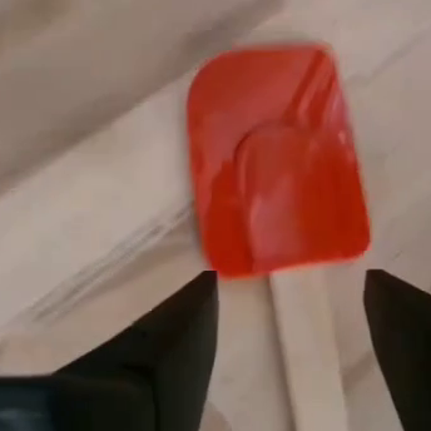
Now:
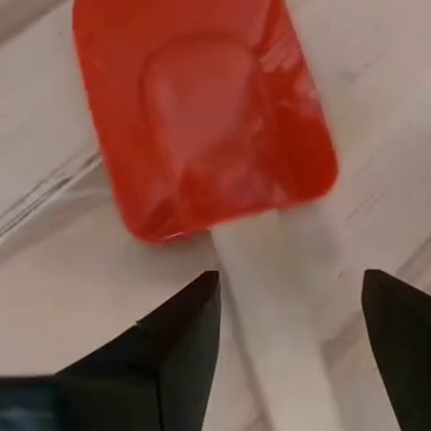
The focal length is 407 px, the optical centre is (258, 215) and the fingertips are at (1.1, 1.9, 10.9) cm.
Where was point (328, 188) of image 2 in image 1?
[362, 247]
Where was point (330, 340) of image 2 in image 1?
[350, 367]
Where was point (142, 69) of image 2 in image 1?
[236, 144]
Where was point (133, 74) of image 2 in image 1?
[229, 147]
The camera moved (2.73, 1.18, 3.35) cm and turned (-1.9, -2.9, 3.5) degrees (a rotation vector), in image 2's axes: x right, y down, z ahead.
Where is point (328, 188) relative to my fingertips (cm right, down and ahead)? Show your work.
Match in image 1: (362, 247)
Lens distortion: small
With the camera's turn undone = (362, 247) rotated by (1.9, 2.9, -3.5) degrees = (385, 227)
Disparity in x = 385 - 328 = 57 px
Pixels from centre = 385 - 258 = 127 px
Depth = (focal length * move right - pixels from centre * move ahead) / disparity = (407 * 2.73 - 127 * 3.35) / 57 = (1111.11 - 425.45) / 57 = 685.66 / 57 = 12.0 cm
Right of the camera = (x - centre x) * depth / focal length = (328 - 258) * 12.0 / 407 = 2.1 cm
Down from the camera = (y - centre y) * depth / focal length = (188 - 215) * 12.0 / 407 = -0.8 cm
From the fingertips = (right, down, depth) - fingertips = (2.1, -0.8, 12.0) - (1.1, 1.9, 10.9) = (1.0, -2.7, 1.1) cm
Would the fingertips close on that exact spot? no
